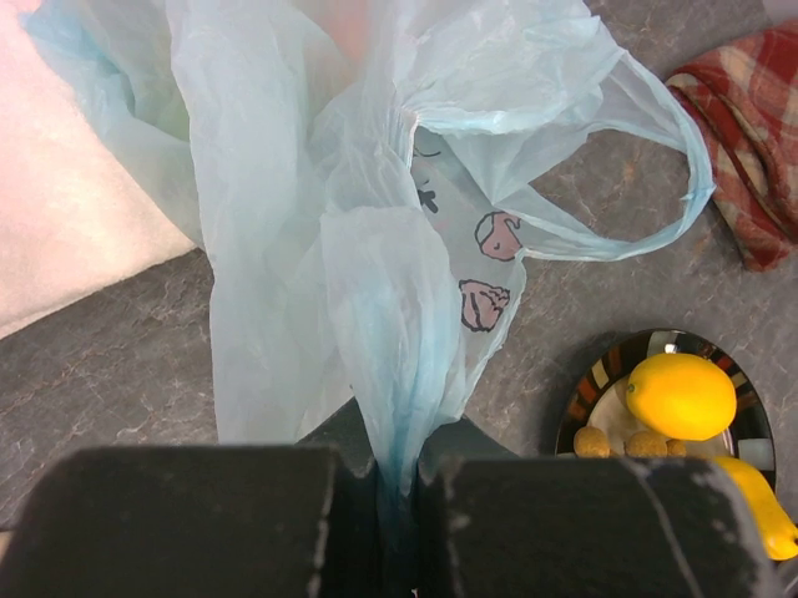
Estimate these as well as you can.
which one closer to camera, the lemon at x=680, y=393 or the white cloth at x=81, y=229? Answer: white cloth
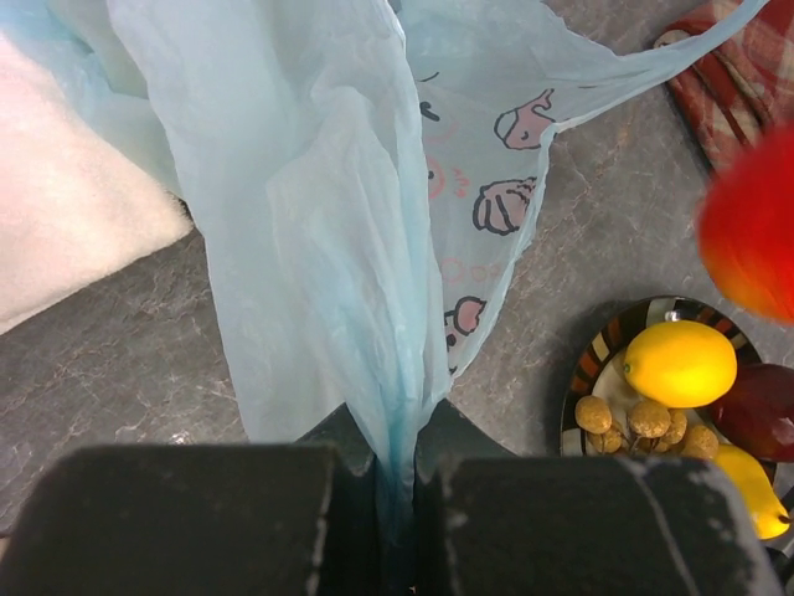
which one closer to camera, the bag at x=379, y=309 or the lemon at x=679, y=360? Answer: bag
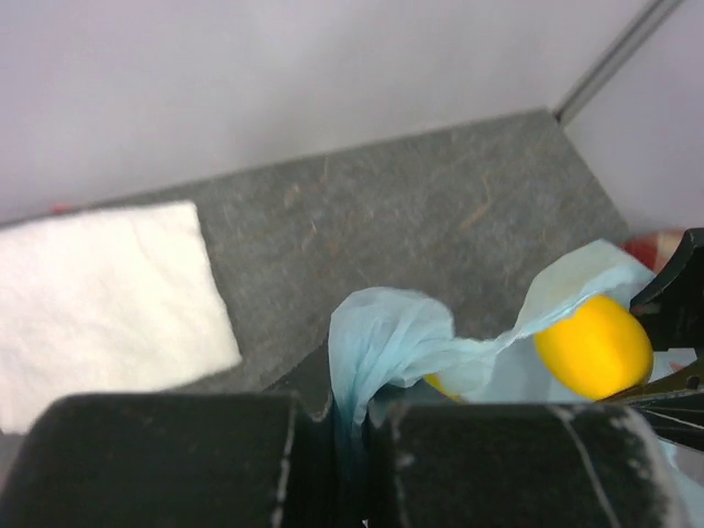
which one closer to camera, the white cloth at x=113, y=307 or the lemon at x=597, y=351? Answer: lemon
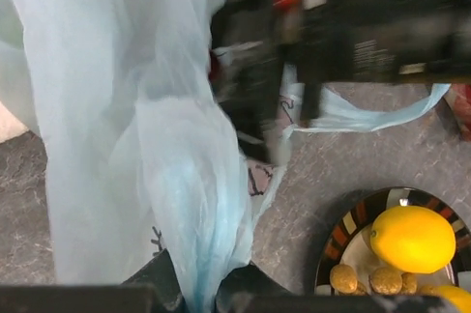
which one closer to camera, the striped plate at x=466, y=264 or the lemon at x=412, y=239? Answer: lemon
